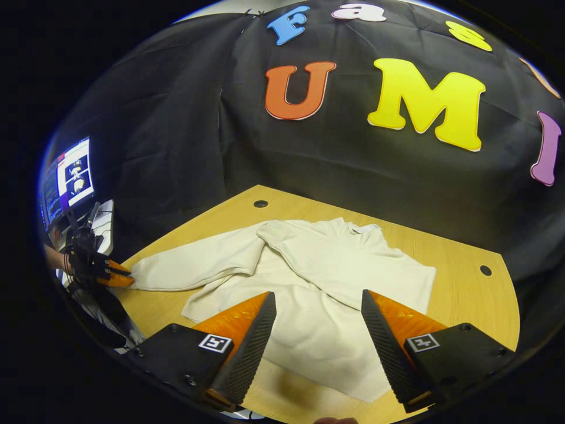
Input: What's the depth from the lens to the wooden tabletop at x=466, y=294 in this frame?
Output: Roughly 25.6 cm
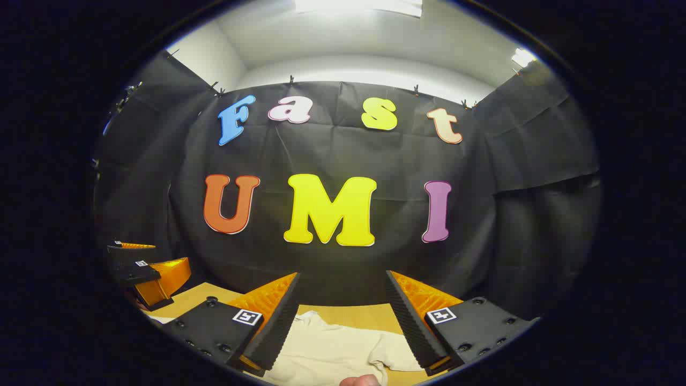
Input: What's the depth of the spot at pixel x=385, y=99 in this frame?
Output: Roughly 83.7 cm
